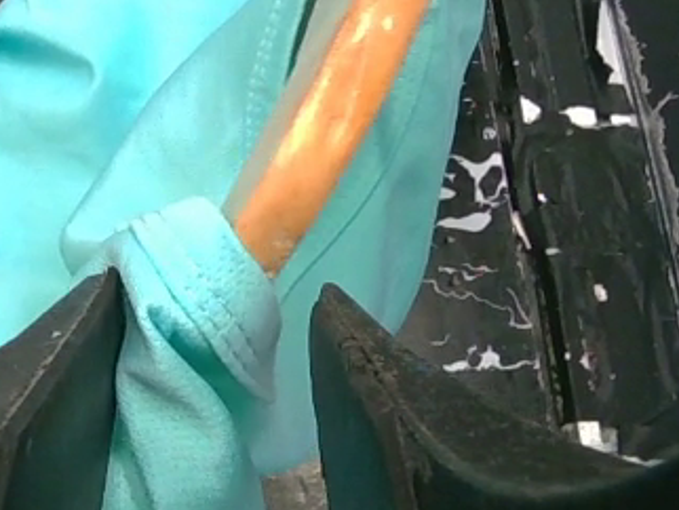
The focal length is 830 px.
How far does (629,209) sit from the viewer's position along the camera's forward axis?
0.423 meters

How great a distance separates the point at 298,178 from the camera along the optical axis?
122mm

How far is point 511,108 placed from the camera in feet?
1.397

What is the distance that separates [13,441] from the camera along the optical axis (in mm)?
77

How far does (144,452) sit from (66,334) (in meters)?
0.027

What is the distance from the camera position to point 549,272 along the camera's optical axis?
0.403 m

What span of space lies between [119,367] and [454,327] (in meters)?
0.261

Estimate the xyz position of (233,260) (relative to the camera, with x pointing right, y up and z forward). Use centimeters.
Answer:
(-1.6, -0.1, 12.6)

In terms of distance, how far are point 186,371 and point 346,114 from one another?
48mm

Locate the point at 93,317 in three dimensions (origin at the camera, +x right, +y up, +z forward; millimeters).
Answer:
(-37, -9, 122)

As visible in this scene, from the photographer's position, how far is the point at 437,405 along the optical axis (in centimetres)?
9.4

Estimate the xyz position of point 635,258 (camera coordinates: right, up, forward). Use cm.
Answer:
(13.9, -0.1, 41.7)

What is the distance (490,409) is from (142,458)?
0.061m

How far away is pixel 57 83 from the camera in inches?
11.41

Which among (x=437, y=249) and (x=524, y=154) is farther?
(x=524, y=154)

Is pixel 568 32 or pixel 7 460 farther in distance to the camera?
pixel 568 32

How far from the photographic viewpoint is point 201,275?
0.420 ft

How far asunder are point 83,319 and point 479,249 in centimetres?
29.3

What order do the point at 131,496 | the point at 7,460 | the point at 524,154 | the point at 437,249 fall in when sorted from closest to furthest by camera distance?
1. the point at 7,460
2. the point at 131,496
3. the point at 437,249
4. the point at 524,154

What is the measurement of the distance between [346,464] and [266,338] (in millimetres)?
30

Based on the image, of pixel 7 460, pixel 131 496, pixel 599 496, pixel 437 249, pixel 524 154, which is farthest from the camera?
pixel 524 154

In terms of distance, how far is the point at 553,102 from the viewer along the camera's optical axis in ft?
1.406

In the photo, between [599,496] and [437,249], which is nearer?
[599,496]
